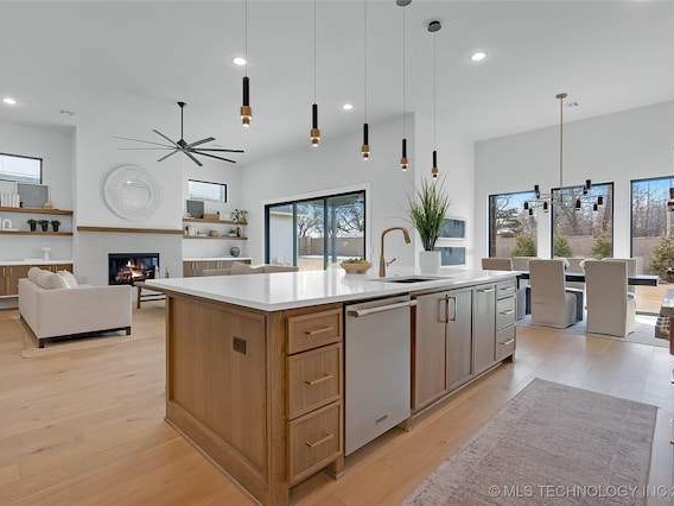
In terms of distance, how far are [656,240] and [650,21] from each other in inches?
138

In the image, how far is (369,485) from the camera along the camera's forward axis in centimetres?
167

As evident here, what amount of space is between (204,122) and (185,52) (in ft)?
7.49

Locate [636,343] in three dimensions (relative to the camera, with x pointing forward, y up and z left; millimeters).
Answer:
(4152, -1011, -3329)

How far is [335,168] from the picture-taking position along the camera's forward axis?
23.1ft

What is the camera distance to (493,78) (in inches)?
185

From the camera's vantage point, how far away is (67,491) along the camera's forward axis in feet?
5.17

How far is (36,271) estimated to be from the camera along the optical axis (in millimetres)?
4729

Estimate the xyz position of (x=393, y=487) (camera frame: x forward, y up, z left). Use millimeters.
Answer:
(1656, -1063, -253)

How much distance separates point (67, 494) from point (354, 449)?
1288 mm

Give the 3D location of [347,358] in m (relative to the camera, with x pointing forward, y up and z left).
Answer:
(1.75, -0.50, -0.05)

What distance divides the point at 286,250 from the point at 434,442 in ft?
22.2

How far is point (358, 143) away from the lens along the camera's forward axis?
6.61 m

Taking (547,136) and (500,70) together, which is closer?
(500,70)

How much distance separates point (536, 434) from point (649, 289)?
5.43 metres

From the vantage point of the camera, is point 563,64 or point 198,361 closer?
point 198,361

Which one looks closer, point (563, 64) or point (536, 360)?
point (536, 360)

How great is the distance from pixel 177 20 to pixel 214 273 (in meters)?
3.68

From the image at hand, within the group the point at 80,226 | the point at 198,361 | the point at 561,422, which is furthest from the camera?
the point at 80,226

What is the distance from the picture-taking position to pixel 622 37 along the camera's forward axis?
383 centimetres

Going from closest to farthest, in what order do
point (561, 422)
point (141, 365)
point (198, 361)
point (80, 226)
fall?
1. point (198, 361)
2. point (561, 422)
3. point (141, 365)
4. point (80, 226)

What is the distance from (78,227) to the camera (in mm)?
6264

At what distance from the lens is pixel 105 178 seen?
6562 mm
